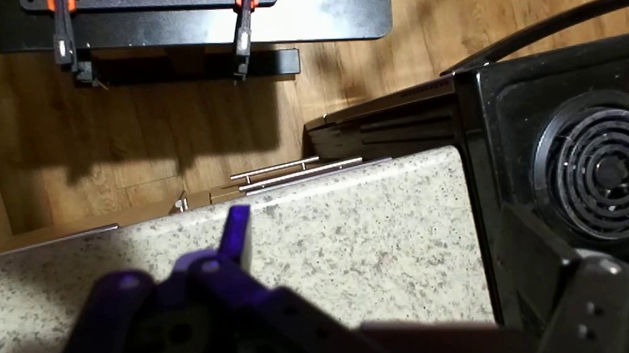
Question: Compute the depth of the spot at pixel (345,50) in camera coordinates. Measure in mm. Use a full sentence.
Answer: Measured from the camera, the spot at pixel (345,50) is 1365 millimeters away.

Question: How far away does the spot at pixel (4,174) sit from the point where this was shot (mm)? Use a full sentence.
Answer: The estimated depth of the spot at pixel (4,174) from the camera is 1133 millimeters.

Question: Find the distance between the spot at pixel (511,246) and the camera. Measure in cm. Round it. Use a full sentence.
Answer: Looking through the camera, the spot at pixel (511,246) is about 15 centimeters away.

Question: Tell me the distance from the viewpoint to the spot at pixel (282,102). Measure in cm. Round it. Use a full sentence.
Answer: The spot at pixel (282,102) sits 132 centimeters from the camera.

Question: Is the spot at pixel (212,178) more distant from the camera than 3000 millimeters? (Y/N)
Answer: N

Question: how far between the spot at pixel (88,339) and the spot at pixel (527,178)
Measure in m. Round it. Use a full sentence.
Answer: The distance from the spot at pixel (88,339) to the spot at pixel (527,178) is 0.52 meters.

